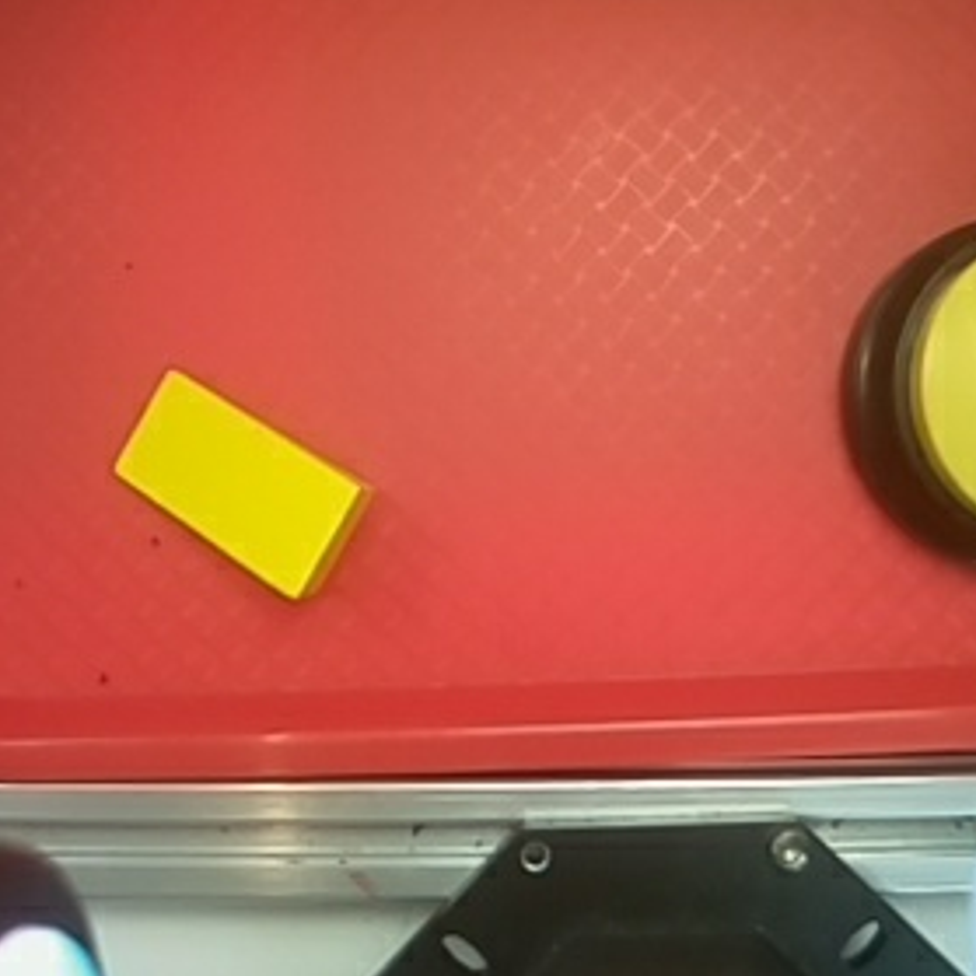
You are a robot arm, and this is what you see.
I want to know how far the wedge seen at [243, 481] is from the camera.
Answer: 319 millimetres.
How broad is the wedge seen at [243, 481]?
Answer: 36 millimetres.
